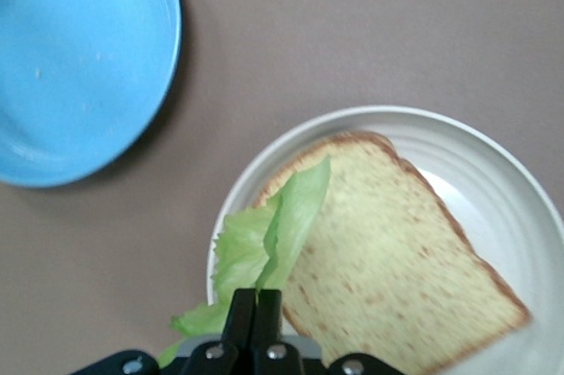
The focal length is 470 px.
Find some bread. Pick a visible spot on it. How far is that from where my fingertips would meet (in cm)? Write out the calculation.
Where the fingertips would meet: at (258, 318), depth ≈ 16.4 cm
Bread: at (390, 284), depth ≈ 26.4 cm
Forward = object depth - fingertip depth = 26.4 - 16.4 = 10.0 cm
Right of the fingertips ≈ 6.8 cm
Down from the fingertips ≈ 1.7 cm
Straight-line distance = sqrt(forward^2 + right^2 + down^2) = sqrt(10.0^2 + 6.8^2 + 1.7^2) = 12.2 cm
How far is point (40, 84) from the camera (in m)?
0.346
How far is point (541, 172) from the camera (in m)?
0.273
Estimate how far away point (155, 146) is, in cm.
32.7
